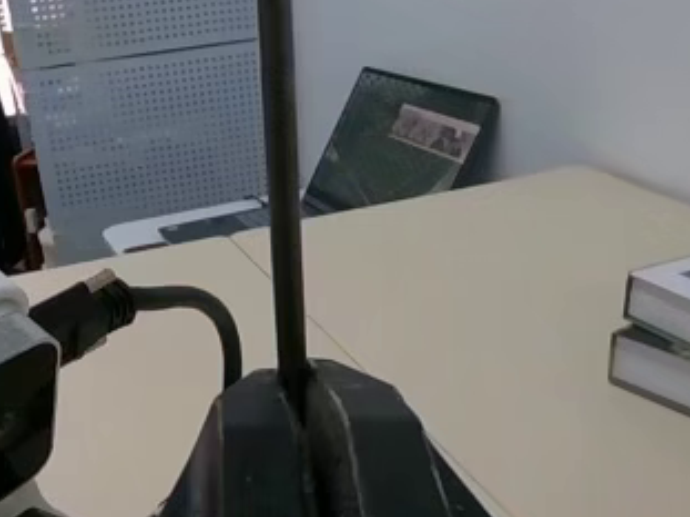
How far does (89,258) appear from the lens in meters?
1.551

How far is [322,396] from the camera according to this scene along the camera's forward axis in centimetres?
8.5

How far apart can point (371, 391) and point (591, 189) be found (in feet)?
2.644

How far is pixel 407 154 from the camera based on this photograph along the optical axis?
1.138 metres

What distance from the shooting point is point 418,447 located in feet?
0.251

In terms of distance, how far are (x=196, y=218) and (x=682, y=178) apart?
671 mm

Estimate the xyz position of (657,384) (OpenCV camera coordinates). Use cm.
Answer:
(17.2, 7.1, 51.2)

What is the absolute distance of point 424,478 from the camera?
7.3cm

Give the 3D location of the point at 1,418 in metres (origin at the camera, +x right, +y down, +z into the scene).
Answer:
(-0.063, 0.029, 0.152)

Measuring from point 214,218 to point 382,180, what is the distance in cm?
25.7

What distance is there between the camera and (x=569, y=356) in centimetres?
56.6

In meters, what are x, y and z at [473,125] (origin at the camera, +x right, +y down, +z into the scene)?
(0.143, -0.150, 1.045)

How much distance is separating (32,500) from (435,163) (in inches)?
36.79

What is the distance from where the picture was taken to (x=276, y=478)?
0.235ft

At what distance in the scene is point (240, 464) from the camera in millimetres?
72

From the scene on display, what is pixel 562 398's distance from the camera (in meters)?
0.521
